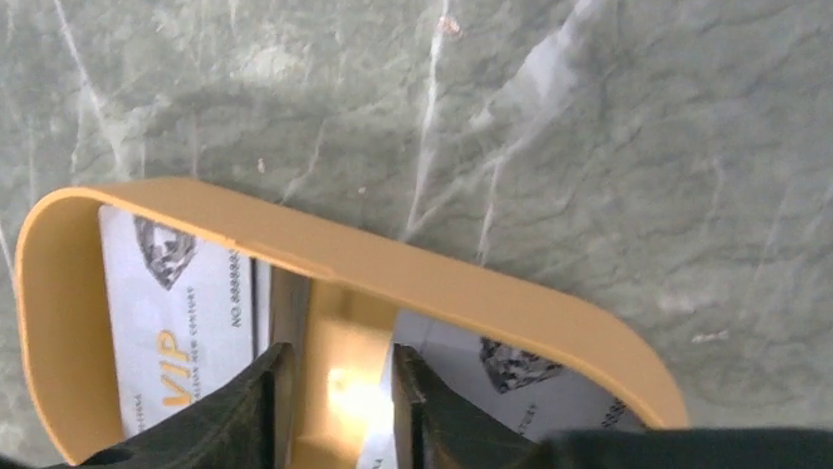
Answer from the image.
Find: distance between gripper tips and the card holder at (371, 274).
0.038 m

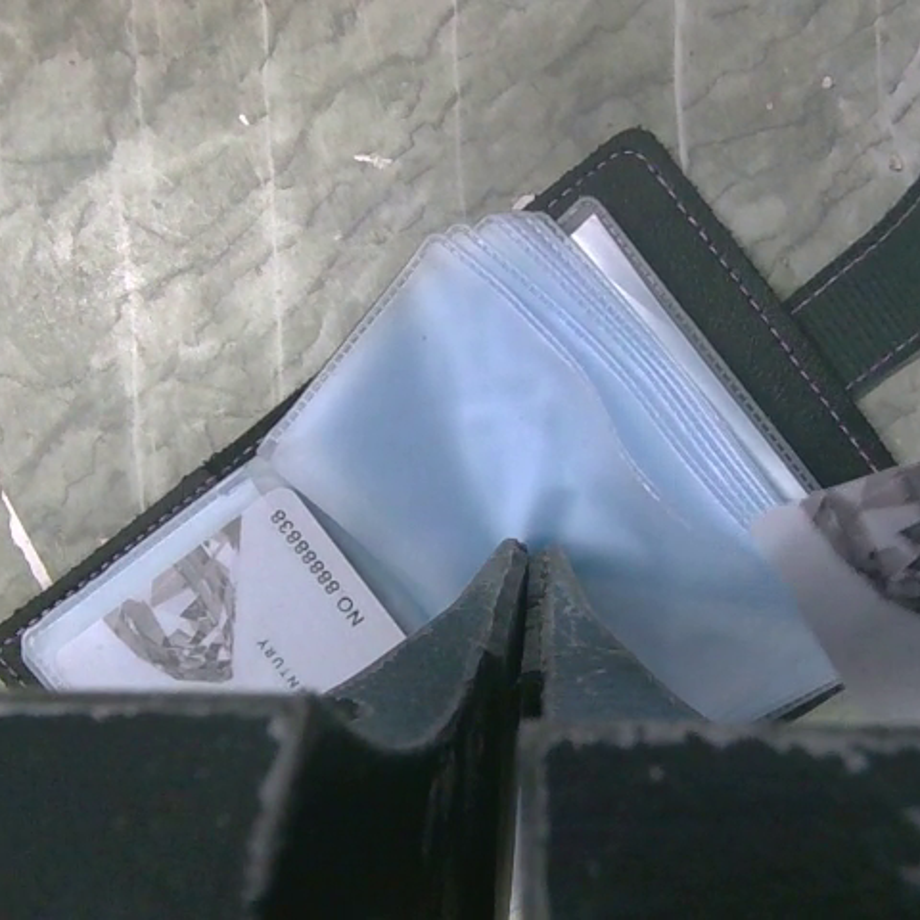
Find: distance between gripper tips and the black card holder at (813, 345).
0.063 m

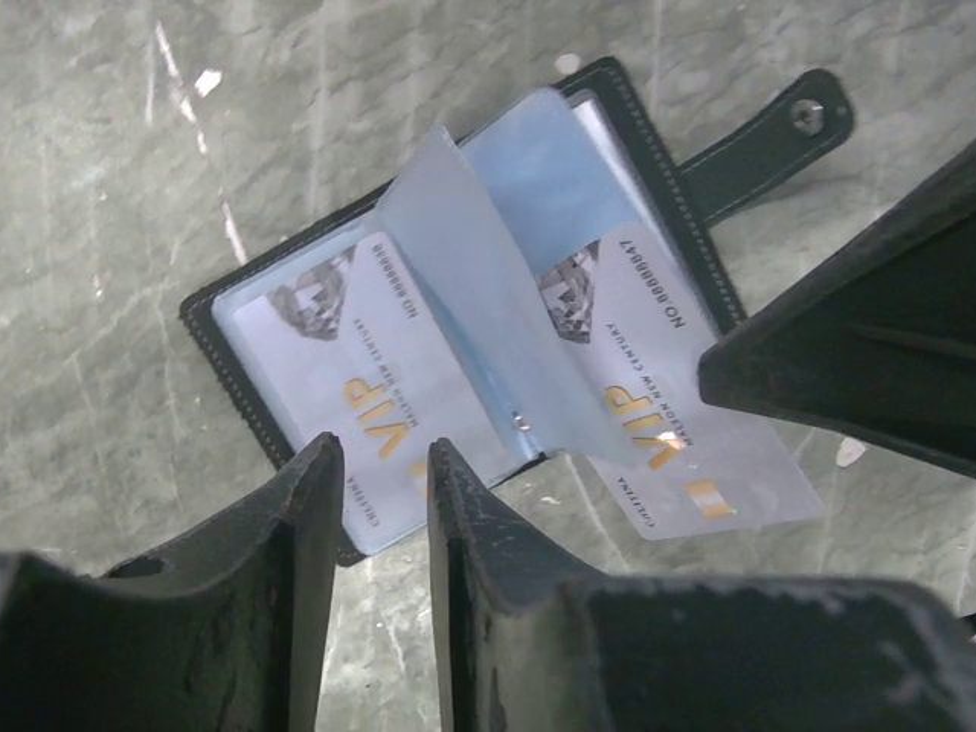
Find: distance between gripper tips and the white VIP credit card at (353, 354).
0.061 m

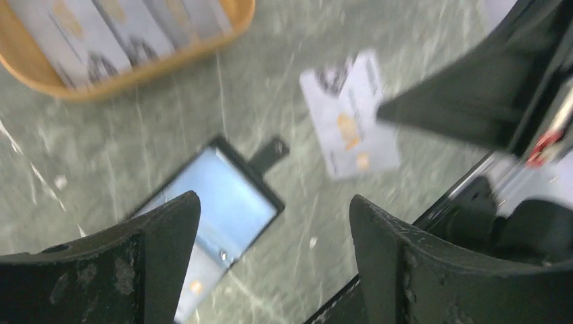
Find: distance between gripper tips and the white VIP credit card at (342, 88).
0.101 m

